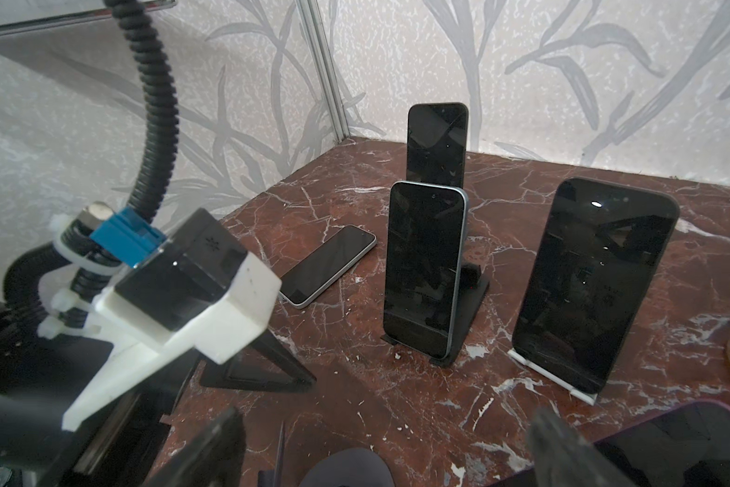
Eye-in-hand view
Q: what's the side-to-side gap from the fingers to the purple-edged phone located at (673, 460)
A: It comes to 11.2 cm to the right.
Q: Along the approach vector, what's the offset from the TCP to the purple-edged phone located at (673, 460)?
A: Approximately 0.9 cm.
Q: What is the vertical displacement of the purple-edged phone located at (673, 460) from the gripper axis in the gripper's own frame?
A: I'd say 3.5 cm down.
